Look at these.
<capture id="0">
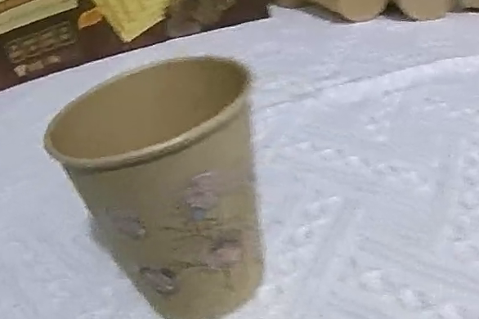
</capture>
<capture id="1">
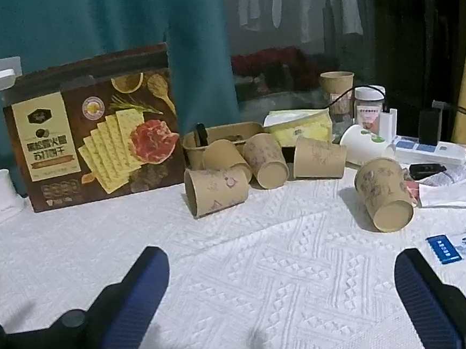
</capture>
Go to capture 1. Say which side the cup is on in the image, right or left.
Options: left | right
right
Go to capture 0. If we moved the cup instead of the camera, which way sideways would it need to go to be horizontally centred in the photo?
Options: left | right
right
